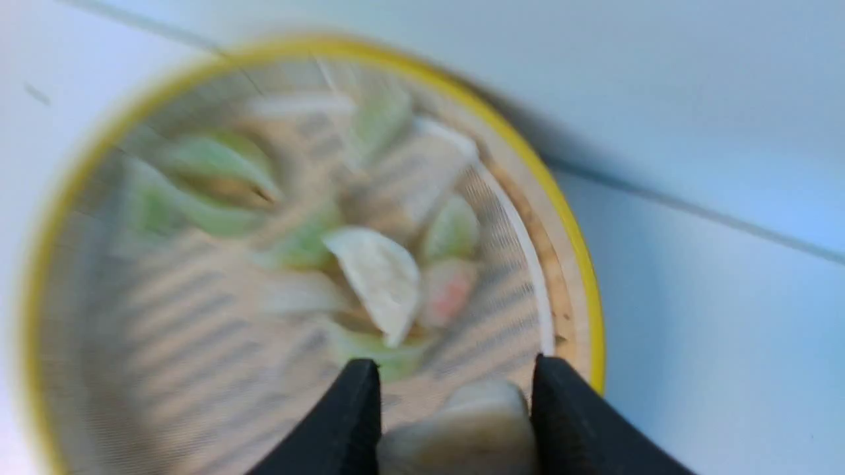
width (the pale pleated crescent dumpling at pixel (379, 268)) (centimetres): 3.2
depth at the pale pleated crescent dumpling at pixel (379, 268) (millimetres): 280
